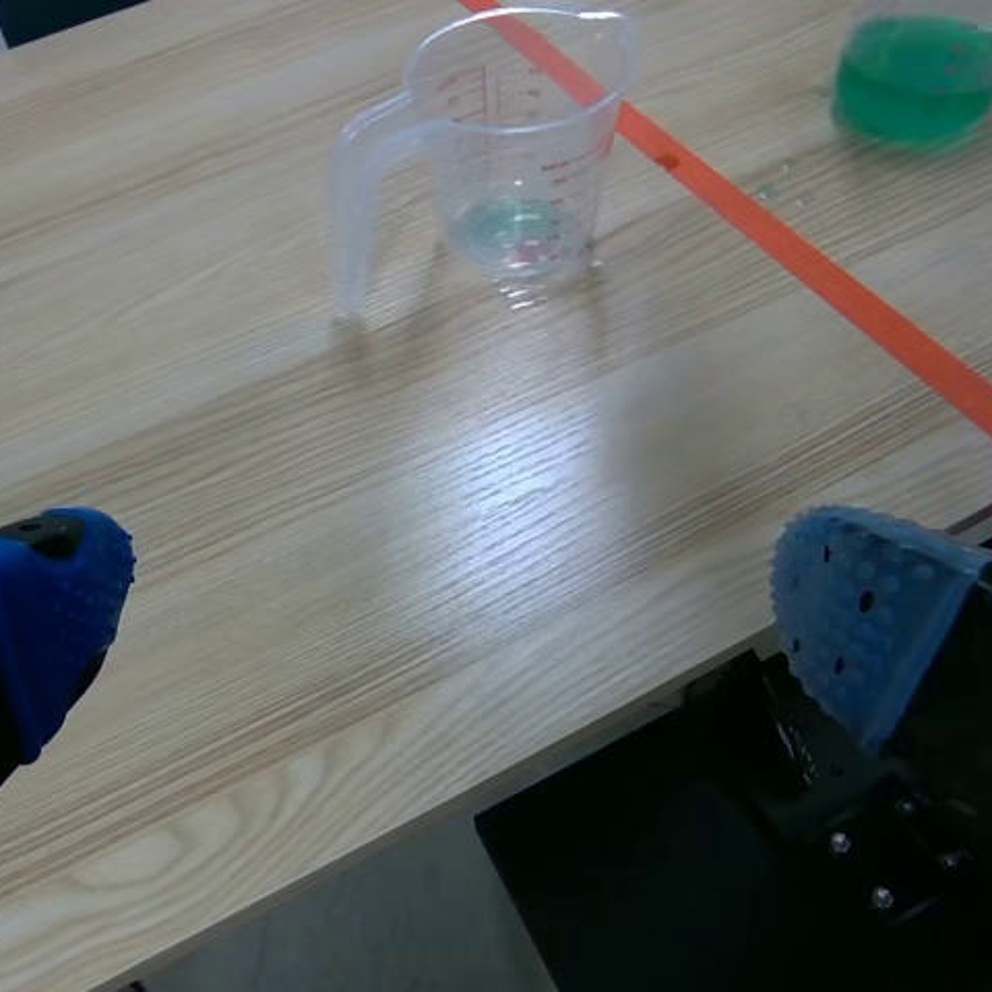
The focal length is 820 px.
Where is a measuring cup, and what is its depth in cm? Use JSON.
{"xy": [513, 149], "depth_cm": 31.2}
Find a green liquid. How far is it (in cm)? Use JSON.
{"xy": [916, 77], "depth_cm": 37.6}
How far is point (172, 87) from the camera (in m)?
0.51
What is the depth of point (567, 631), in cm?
28.5
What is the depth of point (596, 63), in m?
0.34
